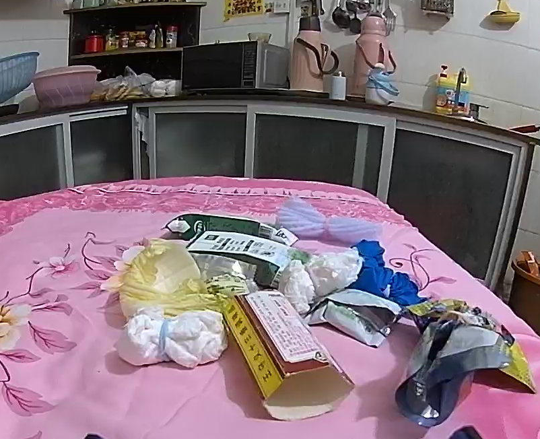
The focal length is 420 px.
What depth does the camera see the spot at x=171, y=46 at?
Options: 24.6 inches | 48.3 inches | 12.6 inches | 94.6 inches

94.6 inches

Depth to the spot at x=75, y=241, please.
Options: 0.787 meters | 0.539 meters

0.539 meters

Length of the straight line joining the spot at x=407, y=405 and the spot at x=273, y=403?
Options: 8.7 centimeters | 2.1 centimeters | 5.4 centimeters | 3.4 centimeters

8.7 centimeters

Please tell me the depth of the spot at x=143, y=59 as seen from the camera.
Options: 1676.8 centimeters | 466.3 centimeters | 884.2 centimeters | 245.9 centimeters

245.9 centimeters

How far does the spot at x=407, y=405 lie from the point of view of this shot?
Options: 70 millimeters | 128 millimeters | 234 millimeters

234 millimeters

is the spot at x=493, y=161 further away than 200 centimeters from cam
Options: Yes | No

No

